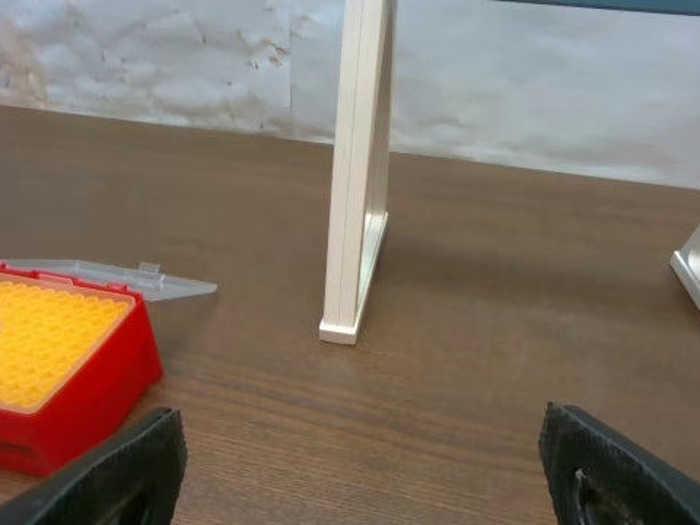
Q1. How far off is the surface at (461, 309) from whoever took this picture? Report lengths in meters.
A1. 0.368 meters

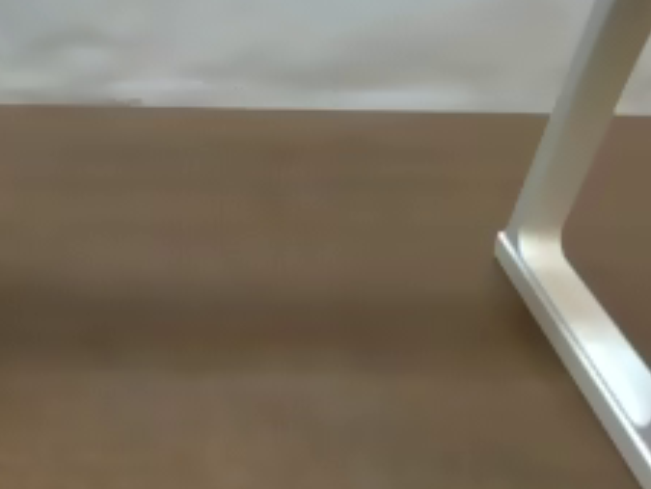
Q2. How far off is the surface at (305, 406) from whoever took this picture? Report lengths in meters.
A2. 0.390 meters

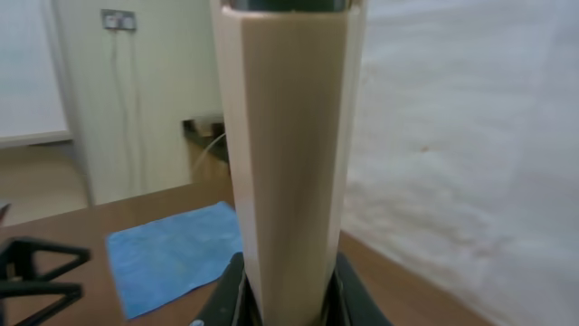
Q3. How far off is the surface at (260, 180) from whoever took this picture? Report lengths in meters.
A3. 0.060 meters

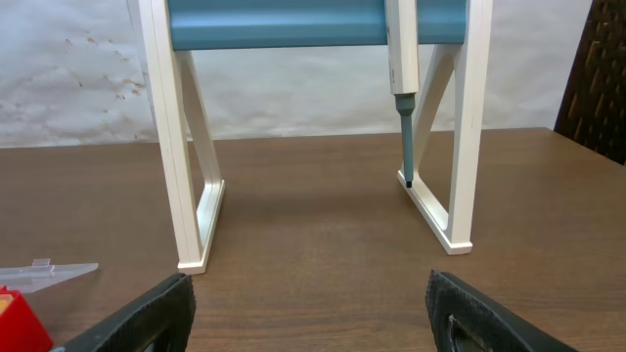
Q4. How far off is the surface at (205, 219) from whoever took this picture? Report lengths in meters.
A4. 0.388 meters

